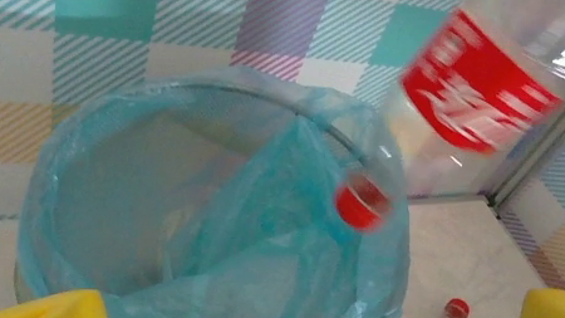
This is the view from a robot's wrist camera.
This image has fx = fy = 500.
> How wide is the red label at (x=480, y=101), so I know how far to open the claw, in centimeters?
6cm
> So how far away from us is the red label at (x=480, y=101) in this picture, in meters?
0.22m
